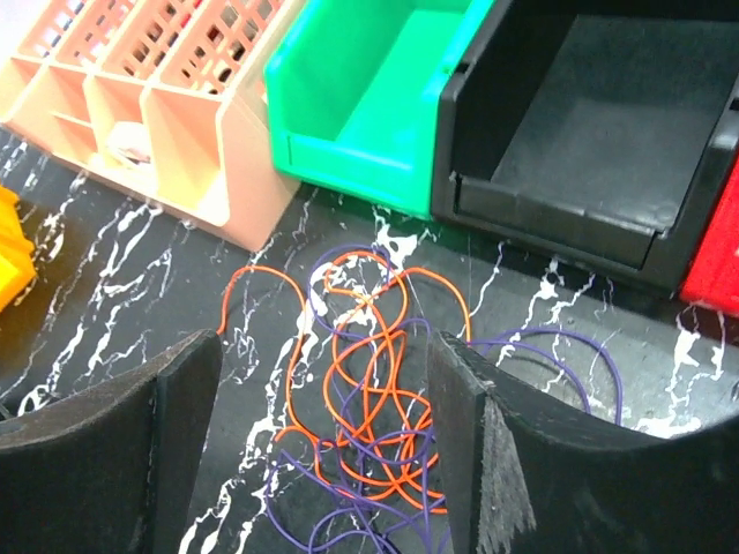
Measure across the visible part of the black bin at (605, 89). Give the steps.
Real size ≈ 11.9 cm
Edges: (464, 58), (738, 149)
Size in the image = √((738 − 464)² + (149 − 58)²) = 289 px
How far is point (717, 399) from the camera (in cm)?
21.1
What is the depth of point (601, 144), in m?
0.274
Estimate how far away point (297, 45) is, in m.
0.302
